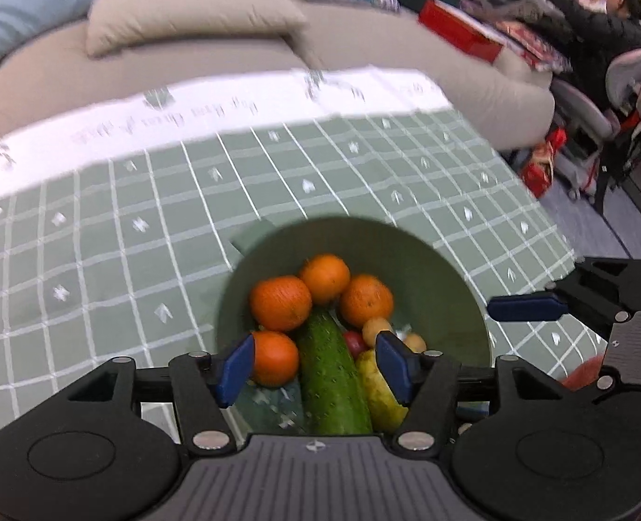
1. From where this photo was taken, how far away is the spot at column 474, row 303?
[1] 25 centimetres [2] 8 centimetres [3] 12 centimetres [4] 17 centimetres
[1] 25 centimetres
2. From where this photo was taken, how far away is the spot at column 534, row 35?
[1] 61 centimetres [2] 94 centimetres
[2] 94 centimetres
3. From where this photo was taken, how far away is the spot at column 566, row 88?
[1] 77 centimetres [2] 111 centimetres [3] 54 centimetres [4] 37 centimetres
[2] 111 centimetres
4. From where this photo was taken, how far away is the spot at column 398, row 114?
[1] 32 centimetres [2] 53 centimetres
[2] 53 centimetres
5. From where this photo was taken, how far away is the spot at column 48, row 298?
[1] 25 centimetres [2] 91 centimetres [3] 38 centimetres [4] 59 centimetres
[1] 25 centimetres
